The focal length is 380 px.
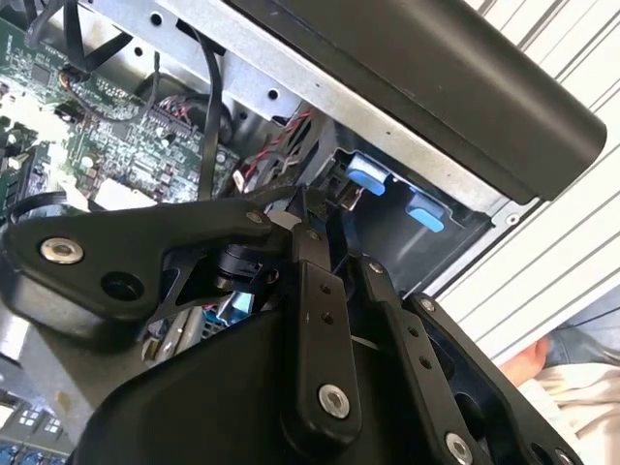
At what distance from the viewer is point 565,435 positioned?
591 mm

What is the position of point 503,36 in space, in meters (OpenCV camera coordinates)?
(0.061, -0.061, 0.119)

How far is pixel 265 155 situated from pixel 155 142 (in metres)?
0.110

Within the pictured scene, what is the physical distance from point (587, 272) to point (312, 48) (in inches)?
15.46

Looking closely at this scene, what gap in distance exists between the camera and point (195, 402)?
0.198ft

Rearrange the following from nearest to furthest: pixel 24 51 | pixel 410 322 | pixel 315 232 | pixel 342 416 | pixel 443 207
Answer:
pixel 342 416, pixel 410 322, pixel 315 232, pixel 443 207, pixel 24 51

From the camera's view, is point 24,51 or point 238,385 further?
point 24,51

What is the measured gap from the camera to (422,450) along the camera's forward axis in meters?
0.065

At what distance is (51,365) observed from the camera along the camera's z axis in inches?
2.42

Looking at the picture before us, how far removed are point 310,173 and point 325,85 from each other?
48 millimetres

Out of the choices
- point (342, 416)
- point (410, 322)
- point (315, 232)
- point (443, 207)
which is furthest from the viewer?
point (443, 207)

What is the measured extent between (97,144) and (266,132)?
5.04 inches

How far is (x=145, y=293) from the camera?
69mm

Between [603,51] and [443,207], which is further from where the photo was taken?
[603,51]

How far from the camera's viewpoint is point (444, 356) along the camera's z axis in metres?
0.105

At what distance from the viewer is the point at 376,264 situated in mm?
127

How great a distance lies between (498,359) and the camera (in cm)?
45.3

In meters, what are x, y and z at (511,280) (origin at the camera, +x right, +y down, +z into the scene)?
(0.203, 0.049, 0.383)

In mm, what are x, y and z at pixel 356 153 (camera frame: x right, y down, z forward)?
(18, -30, 148)

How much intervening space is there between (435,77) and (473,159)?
3.2 cm

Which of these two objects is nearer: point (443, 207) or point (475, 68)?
point (475, 68)

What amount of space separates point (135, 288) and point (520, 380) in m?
0.658

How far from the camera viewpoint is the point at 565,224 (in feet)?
1.132
